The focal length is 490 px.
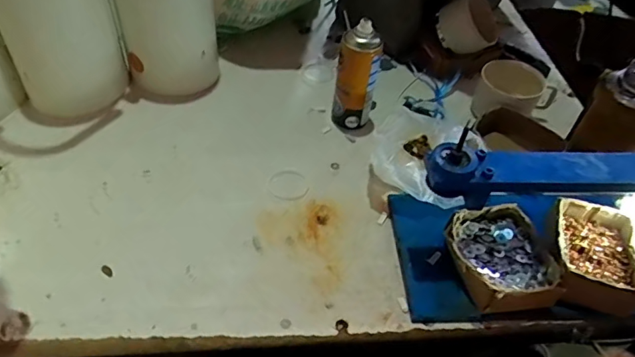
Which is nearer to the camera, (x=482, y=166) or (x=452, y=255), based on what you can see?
(x=482, y=166)

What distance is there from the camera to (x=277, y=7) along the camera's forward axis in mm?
963

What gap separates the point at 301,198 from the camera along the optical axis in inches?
28.75

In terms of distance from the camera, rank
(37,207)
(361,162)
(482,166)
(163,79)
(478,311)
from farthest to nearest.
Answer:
1. (163,79)
2. (361,162)
3. (37,207)
4. (478,311)
5. (482,166)

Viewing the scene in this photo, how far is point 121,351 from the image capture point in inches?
21.84

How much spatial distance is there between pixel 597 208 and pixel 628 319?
5.67 inches

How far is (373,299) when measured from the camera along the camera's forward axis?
0.619 metres

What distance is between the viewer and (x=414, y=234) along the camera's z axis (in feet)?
2.211

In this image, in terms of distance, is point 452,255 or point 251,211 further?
point 251,211

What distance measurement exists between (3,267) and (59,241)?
6.9cm

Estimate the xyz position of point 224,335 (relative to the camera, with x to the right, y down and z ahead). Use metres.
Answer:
(-0.109, 0.184, 0.572)

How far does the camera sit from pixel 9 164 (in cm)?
73.2

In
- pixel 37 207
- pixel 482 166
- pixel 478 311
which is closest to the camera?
pixel 482 166

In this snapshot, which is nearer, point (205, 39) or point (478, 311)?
point (478, 311)

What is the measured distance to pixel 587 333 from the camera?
628 mm

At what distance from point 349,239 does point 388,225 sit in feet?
0.200

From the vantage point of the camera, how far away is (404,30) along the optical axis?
3.254 ft

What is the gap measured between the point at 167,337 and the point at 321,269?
208mm

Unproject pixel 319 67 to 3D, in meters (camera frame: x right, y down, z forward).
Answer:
(0.003, -0.221, 0.968)

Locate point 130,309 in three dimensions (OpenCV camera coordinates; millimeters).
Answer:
(-225, 158, 587)

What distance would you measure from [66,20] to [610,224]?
0.814 meters

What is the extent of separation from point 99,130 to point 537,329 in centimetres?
71.5

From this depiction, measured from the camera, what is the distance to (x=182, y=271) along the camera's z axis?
627mm
